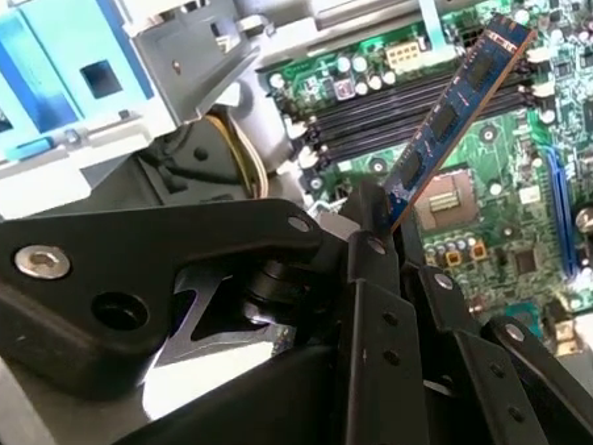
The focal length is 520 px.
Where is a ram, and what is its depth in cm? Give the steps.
Position in the image: (458, 113)
Edge pixels: (389, 200), (516, 23)
Span in the image = √((516 − 389)² + (200 − 23)²) = 218 px
Physical span ≈ 5.6 cm
Distance = focal length × physical span / span in the image = 520 × 5.6 / 218 = 13.4 cm
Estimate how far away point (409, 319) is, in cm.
9.5
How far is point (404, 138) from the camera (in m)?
0.33
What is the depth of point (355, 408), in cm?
6.9
